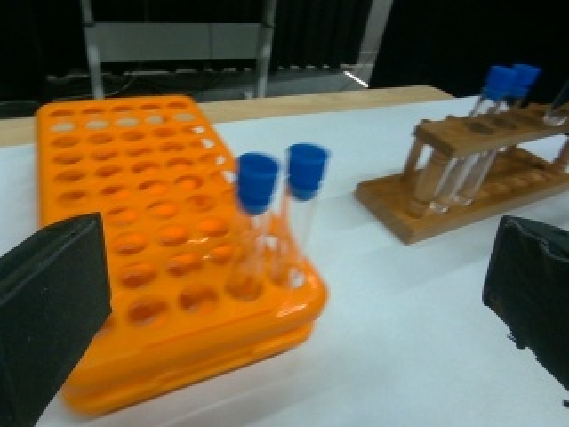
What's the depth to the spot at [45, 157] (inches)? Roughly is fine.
Around 9 in.
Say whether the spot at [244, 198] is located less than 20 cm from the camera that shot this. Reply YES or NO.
YES.
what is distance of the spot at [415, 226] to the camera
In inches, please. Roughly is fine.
Around 12 in.
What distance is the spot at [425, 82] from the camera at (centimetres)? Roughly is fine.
Around 141 cm.
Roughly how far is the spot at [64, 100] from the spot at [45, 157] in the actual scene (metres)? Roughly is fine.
Around 1.77 m.
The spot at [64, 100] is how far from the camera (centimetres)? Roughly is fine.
Around 170 cm.
